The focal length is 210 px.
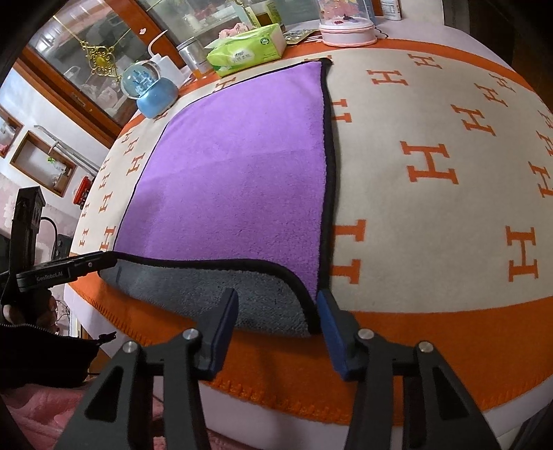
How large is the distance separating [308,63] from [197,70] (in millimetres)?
284

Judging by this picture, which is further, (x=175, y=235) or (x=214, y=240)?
(x=175, y=235)

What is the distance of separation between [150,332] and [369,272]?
0.211 meters

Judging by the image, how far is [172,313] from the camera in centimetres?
17.1

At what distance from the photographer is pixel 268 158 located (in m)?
0.186

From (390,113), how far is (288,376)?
247mm

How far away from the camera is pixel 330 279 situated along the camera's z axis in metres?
0.136

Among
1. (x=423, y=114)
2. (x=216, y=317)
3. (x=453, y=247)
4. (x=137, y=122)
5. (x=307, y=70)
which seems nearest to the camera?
(x=216, y=317)

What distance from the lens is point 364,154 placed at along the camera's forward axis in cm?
15.9

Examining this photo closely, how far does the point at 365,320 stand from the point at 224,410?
0.431 ft

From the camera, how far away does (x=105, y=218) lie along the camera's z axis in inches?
11.90

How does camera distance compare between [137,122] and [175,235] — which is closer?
[175,235]

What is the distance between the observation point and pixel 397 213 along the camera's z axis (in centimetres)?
13.3

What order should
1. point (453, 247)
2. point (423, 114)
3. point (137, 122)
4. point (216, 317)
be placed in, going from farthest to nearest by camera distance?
1. point (137, 122)
2. point (423, 114)
3. point (453, 247)
4. point (216, 317)

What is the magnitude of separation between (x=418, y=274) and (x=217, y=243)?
15.5 centimetres

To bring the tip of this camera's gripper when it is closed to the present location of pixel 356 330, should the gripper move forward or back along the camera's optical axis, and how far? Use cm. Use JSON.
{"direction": "back", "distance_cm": 4.9}

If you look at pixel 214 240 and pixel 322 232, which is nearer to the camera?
pixel 322 232

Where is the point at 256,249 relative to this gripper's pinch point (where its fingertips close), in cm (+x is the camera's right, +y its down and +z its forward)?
(-1.7, -2.8, 3.0)

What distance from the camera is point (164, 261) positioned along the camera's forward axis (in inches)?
7.34

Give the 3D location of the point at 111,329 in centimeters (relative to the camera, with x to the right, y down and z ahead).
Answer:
(-22.6, 12.5, 20.1)

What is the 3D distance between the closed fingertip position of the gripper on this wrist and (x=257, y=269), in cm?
2.2

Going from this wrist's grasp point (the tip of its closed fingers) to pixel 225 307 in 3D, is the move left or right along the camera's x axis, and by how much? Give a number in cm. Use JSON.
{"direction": "left", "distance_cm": 2.6}

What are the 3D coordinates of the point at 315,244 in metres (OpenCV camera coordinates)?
(0.026, 0.005, 0.144)

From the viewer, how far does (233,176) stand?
19.5 cm

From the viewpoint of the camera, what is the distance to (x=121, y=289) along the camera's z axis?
196 millimetres

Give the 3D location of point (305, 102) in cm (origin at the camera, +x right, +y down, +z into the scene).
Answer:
(3.1, -14.7, 19.6)

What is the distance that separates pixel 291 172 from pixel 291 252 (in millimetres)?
69
